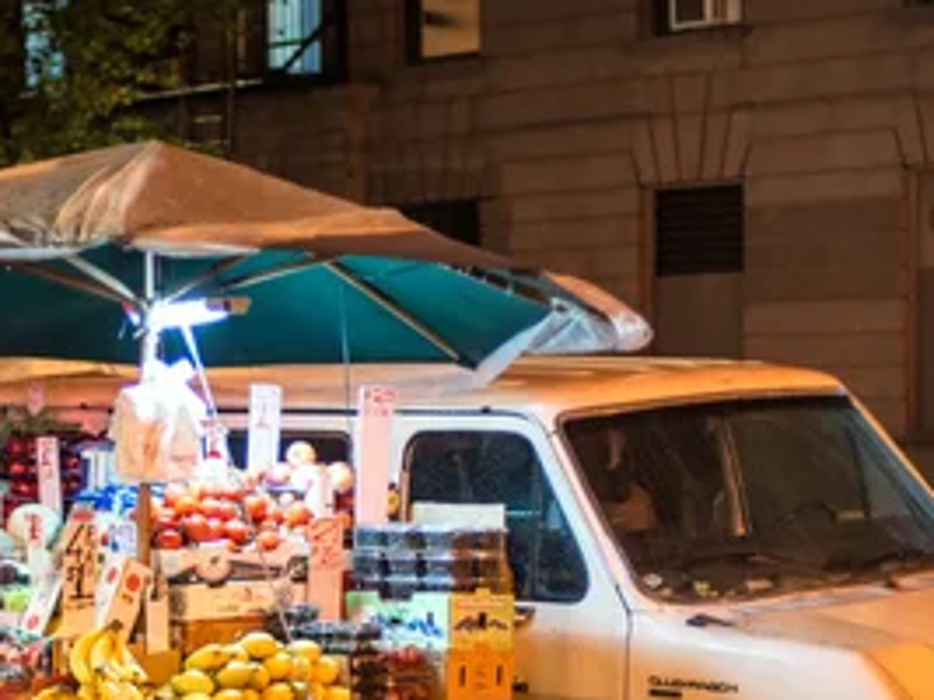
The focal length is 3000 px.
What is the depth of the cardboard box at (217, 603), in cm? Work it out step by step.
Edge pixels: (170, 603), (276, 598)
Physical span ≈ 33.6 cm
Apparent span = √((276 - 170)² + (603 - 598)²) = 106 px
Depth = focal length · physical span / apparent span = 3000 · 33.6 / 106 = 950.9 cm
